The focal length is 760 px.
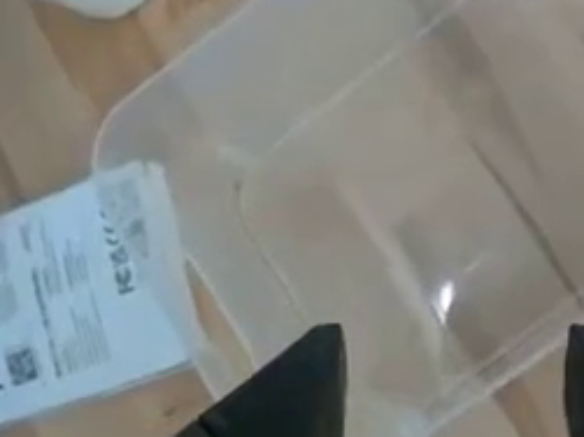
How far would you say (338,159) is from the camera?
0.30m

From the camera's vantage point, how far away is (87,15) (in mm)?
341

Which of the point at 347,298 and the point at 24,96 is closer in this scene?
the point at 347,298

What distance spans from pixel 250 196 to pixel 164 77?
0.219 ft

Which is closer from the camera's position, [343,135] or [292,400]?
[292,400]

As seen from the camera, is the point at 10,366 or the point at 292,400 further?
the point at 10,366

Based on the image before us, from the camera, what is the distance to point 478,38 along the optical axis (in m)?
0.29

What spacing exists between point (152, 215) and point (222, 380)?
0.07 m

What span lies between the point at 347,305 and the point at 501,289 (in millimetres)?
60

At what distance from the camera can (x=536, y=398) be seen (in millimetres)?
265

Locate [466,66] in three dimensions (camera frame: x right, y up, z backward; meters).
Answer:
(0.067, 0.059, -0.287)

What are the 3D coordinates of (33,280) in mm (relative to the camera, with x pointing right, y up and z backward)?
(-102, -25, -319)

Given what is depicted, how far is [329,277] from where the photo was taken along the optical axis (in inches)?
11.76

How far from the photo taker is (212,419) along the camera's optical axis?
0.250 feet

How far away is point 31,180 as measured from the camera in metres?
0.36

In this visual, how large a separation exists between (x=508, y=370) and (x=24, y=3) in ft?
0.90

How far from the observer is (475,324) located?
0.904 ft

